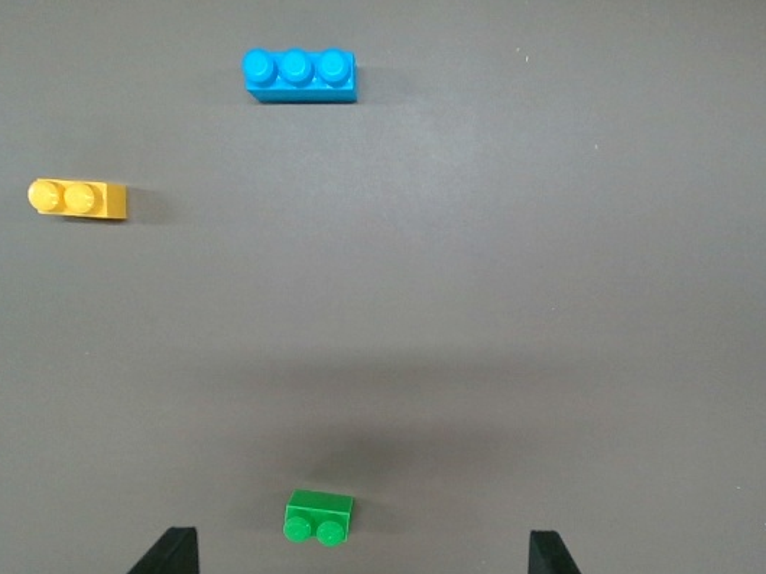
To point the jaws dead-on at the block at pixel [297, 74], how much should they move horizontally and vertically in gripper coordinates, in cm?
7.8 cm left and 24.9 cm up

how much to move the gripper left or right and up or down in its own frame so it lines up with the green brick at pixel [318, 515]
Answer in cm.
7.1 cm left and 14.9 cm down

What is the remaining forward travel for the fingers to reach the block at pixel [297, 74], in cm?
32.6 cm

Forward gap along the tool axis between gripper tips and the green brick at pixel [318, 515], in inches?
14.3 in

